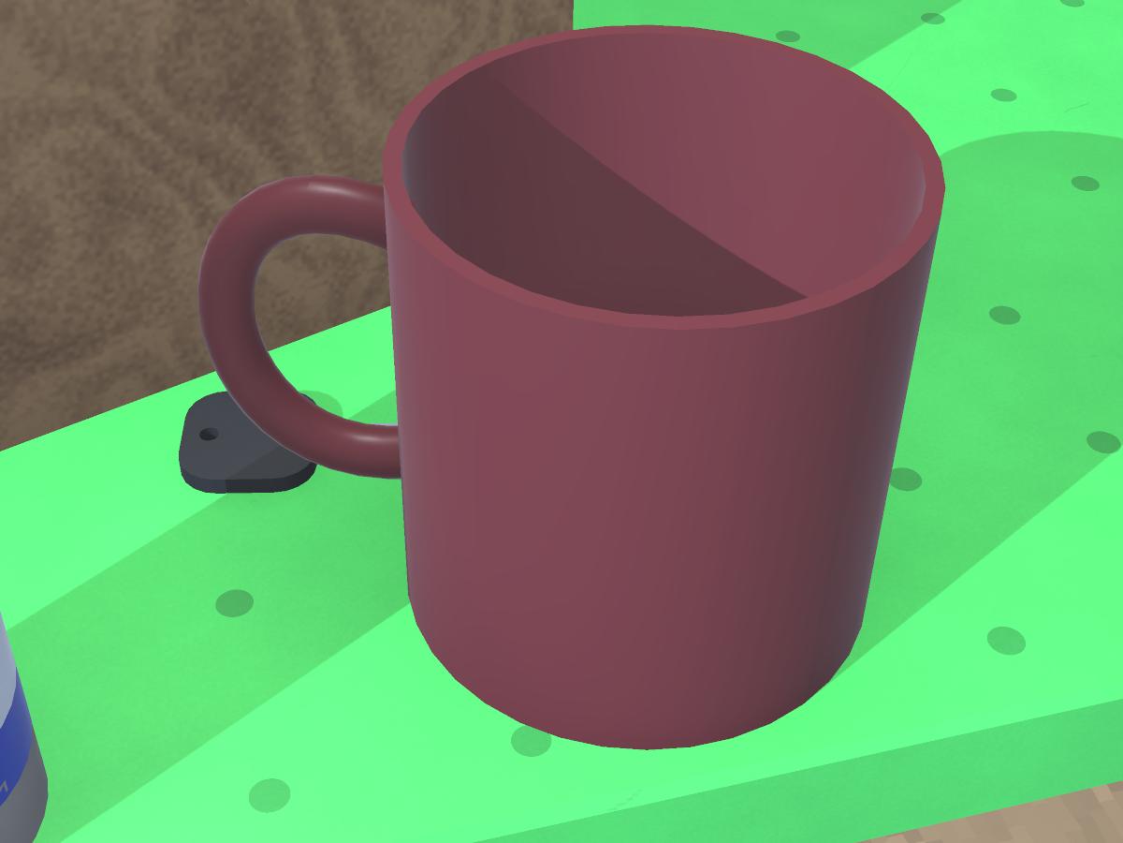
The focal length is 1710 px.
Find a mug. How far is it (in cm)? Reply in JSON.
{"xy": [613, 442], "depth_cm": 25.0}
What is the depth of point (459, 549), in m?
0.282
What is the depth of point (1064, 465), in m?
0.352
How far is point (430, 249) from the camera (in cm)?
24.9
